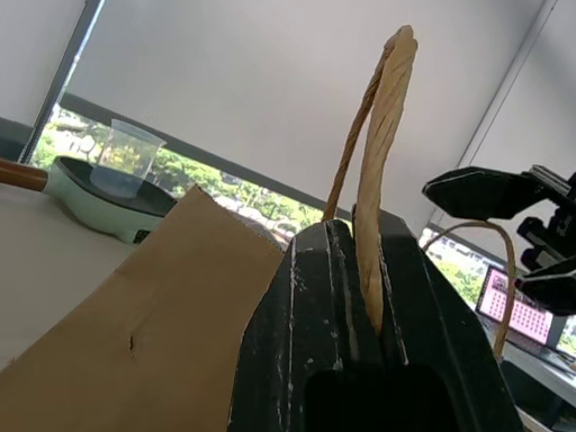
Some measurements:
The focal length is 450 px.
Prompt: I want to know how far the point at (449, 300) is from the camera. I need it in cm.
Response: 6.3

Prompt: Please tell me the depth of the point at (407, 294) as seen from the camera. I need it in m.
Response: 0.063

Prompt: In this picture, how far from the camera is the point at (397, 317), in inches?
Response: 2.4

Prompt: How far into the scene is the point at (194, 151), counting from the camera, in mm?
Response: 940

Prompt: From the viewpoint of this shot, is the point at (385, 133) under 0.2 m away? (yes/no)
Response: yes

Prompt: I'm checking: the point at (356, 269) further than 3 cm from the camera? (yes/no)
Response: yes

